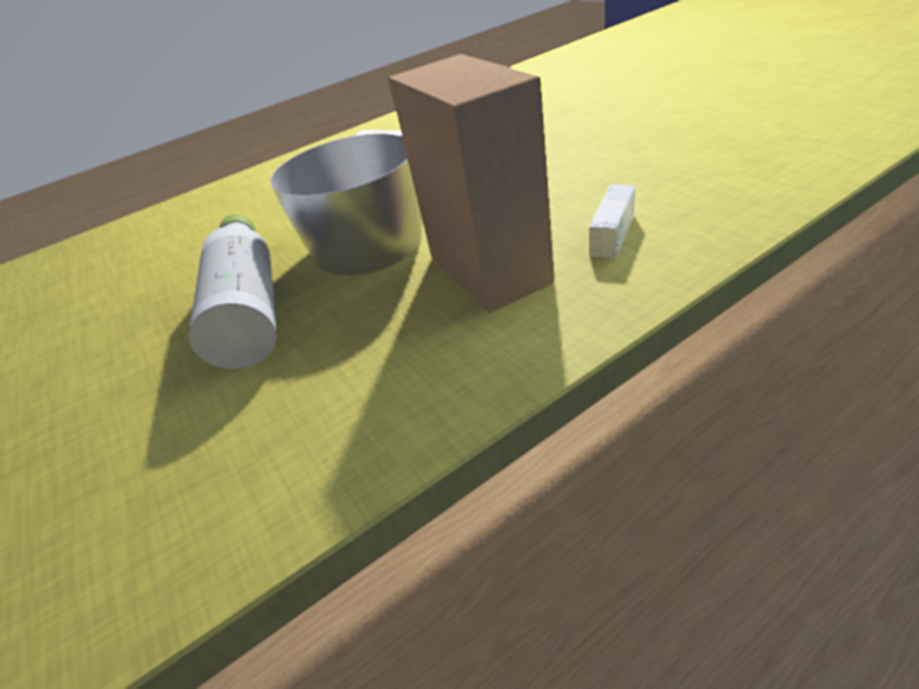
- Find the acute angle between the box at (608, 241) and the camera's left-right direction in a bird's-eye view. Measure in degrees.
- Approximately 65 deg.
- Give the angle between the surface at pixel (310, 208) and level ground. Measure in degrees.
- Approximately 87 deg.
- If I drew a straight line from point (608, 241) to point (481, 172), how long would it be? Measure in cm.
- Approximately 12.2 centimetres.
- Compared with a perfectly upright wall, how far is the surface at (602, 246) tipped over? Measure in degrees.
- Approximately 0 deg.
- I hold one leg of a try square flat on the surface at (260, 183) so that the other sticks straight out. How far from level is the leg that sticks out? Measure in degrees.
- Approximately 90 deg.
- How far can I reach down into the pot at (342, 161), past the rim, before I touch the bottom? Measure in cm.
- Approximately 7.2 centimetres.
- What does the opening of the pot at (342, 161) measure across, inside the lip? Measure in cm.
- Approximately 11.2 centimetres.
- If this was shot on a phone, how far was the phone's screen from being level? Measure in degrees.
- Approximately 50 deg.
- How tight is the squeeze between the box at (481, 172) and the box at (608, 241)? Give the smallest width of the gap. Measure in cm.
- Approximately 3.8 centimetres.
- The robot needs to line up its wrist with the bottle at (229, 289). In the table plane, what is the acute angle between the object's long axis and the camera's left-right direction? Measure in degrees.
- Approximately 72 deg.
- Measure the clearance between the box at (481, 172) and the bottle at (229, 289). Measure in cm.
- Approximately 12.1 centimetres.
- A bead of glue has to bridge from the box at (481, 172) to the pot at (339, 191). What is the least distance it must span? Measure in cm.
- Approximately 1.2 centimetres.
